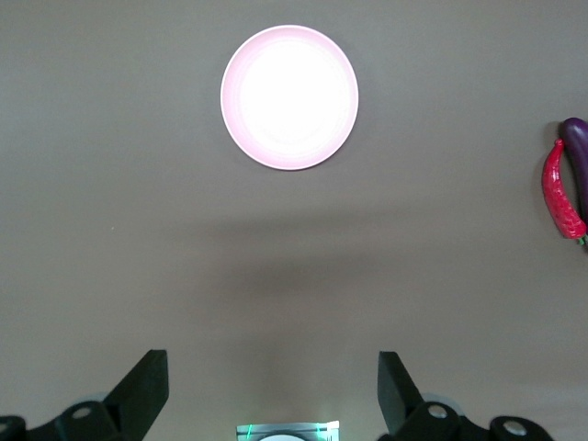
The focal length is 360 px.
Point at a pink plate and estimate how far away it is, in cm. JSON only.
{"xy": [288, 89], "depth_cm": 52.0}
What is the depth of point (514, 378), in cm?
63.7
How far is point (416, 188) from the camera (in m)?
0.561
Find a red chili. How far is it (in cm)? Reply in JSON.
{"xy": [572, 227], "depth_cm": 54.2}
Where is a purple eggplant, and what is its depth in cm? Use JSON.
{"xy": [574, 128], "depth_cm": 51.2}
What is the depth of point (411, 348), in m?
0.624
